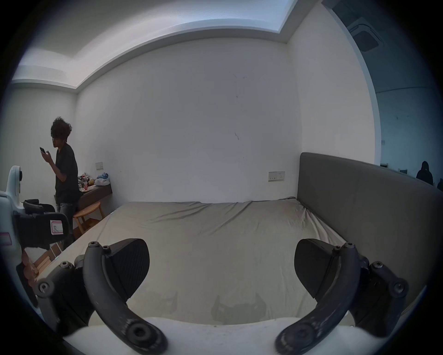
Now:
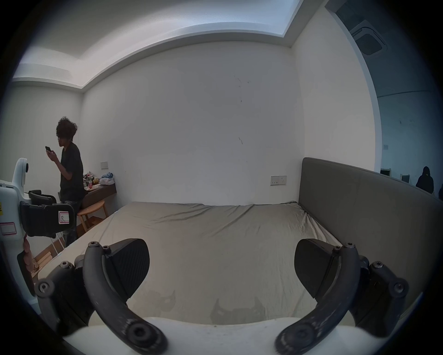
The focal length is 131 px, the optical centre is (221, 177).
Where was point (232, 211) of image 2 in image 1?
[230, 208]
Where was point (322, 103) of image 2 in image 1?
[319, 97]
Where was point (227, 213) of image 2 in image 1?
[225, 210]
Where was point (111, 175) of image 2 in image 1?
[106, 175]
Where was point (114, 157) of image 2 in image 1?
[108, 157]
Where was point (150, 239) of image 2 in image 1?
[149, 239]
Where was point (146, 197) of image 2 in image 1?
[142, 197]
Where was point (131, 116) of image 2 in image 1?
[125, 114]
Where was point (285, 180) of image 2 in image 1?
[283, 176]
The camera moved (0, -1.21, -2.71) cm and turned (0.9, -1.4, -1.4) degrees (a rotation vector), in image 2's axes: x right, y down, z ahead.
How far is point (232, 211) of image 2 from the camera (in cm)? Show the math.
Match in image 1: (230, 208)
Lens distortion: small
Without the rotation = (230, 208) rotated by (-0.9, 1.4, 1.4) degrees = (232, 210)
Shift in y = 210 − 211 = -1 px, too small to triangulate
Depth by eye ≈ 121.9 cm
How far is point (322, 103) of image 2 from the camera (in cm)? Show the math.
Match in image 1: (319, 97)
Lens distortion: too large to triangulate
Depth by eye ≈ 77.7 cm
